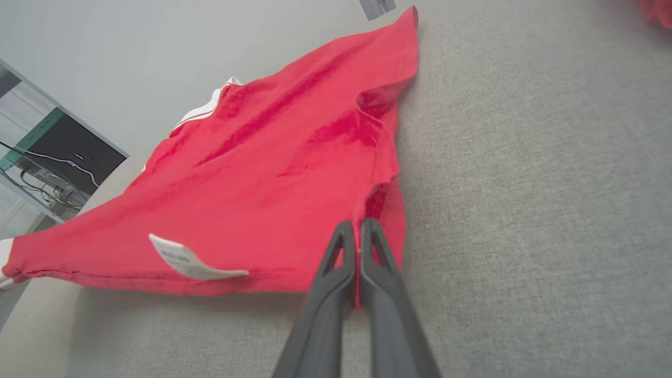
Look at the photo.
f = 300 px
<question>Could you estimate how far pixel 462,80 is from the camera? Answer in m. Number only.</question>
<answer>0.238</answer>
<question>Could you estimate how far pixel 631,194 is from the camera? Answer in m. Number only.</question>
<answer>0.129</answer>
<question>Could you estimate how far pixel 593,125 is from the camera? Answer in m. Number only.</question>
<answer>0.160</answer>
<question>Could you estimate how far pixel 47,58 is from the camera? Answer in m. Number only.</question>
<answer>0.873</answer>
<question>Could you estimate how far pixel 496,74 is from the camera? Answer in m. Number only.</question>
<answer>0.223</answer>
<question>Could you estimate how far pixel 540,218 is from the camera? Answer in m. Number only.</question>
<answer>0.144</answer>
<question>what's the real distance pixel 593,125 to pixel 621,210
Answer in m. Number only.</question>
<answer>0.057</answer>
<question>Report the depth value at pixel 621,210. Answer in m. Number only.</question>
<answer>0.128</answer>
